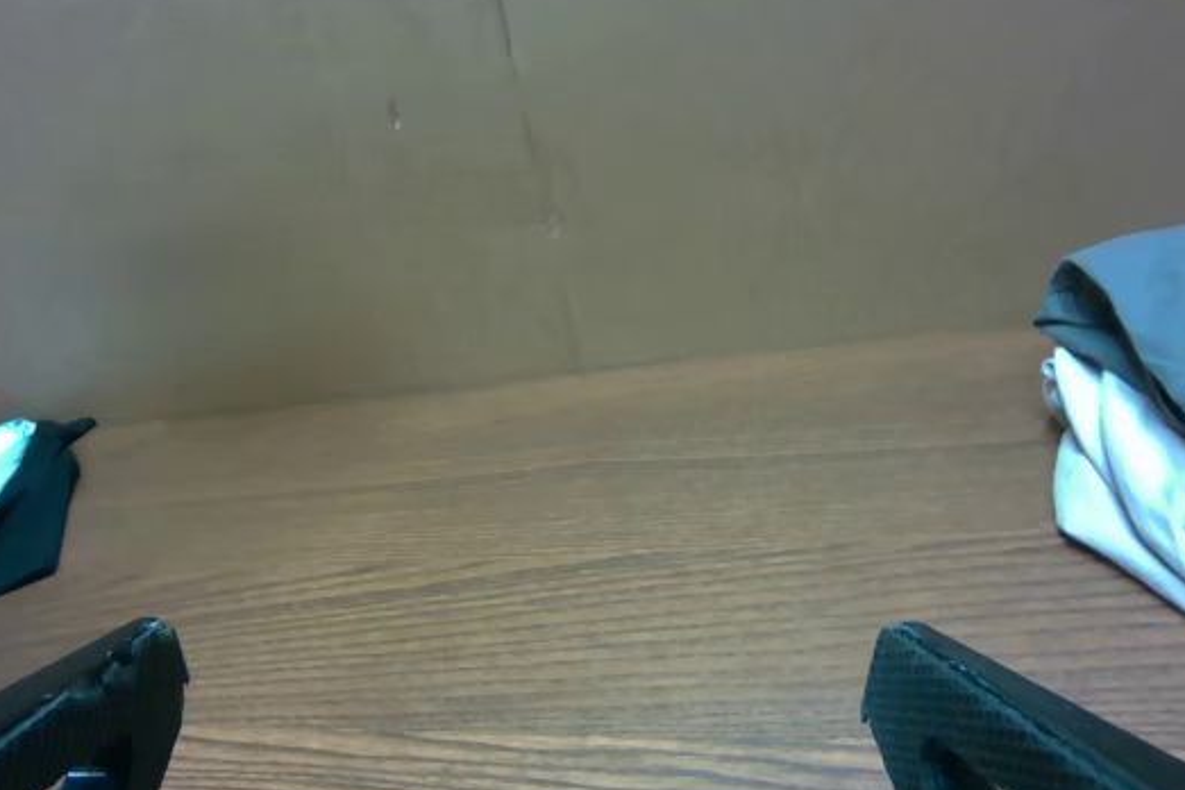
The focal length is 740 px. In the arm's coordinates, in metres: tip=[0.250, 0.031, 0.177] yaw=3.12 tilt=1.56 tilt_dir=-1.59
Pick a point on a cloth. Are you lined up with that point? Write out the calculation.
Cloth: pixel (1149, 505)
Where the gripper would land, going straight down: below the picture
Error right in the picture ≈ 0.237 m
Error up in the picture ≈ 0.188 m
Picture right, in the arm's axes = (cos(yaw), sin(yaw)) = (cos(3.12), sin(3.12)) = (-1.000, 0.022)
Picture up, in the arm's axes = (-sin(yaw), cos(yaw)) = (-0.022, -1.000)
Move = error right · picture right + error up · picture up = 0.237 · (-1.000, 0.022) + 0.188 · (-0.022, -1.000) = (-0.241, -0.183) m
Target = tip + move = (0.250, 0.031) + (-0.241, -0.183) = (0.009, -0.152) m
Length of the move = √((-0.241)² + (-0.183)²) = 0.303 m
Lined up (within 0.02 m)? 0.303 ≥ 0.02, so no
